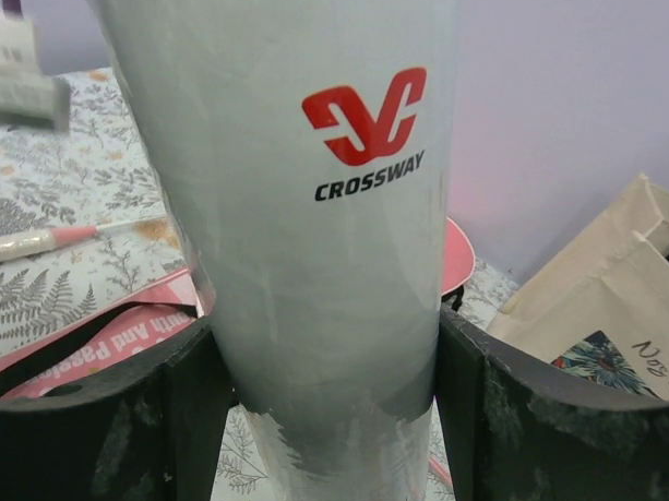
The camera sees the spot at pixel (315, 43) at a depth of 6.6 cm.
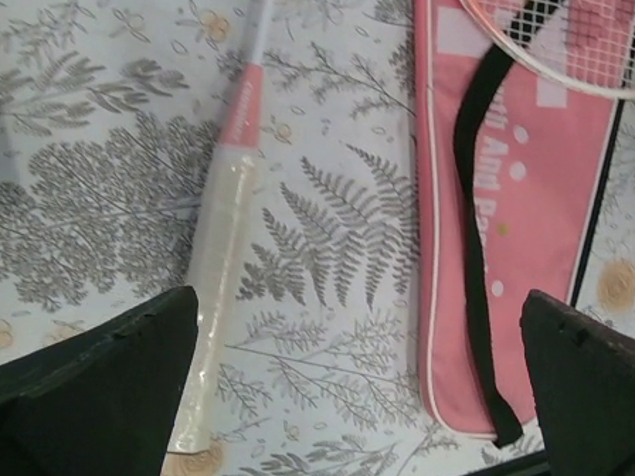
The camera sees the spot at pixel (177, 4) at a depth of 29.6 cm.
